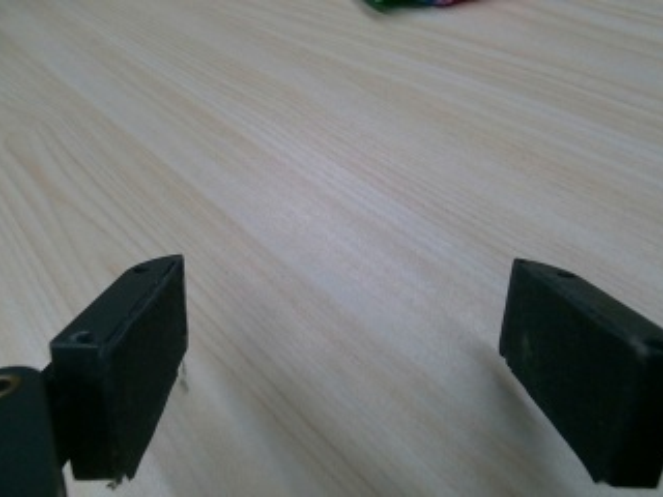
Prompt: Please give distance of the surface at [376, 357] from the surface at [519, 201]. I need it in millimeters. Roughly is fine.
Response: 64 mm

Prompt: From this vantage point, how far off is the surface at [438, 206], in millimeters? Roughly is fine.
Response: 140 mm

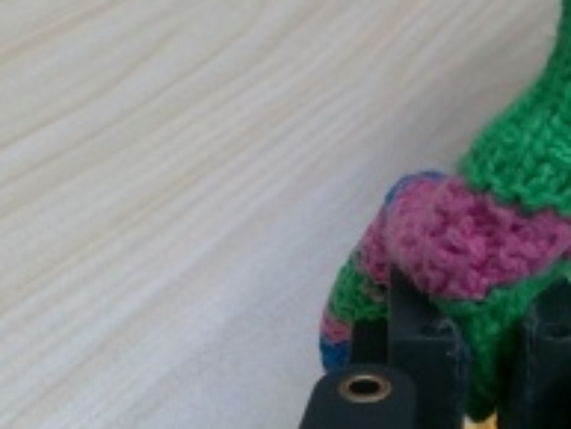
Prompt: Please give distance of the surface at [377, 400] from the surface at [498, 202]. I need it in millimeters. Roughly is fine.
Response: 30 mm

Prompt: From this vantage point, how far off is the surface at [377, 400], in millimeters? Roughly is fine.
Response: 69 mm

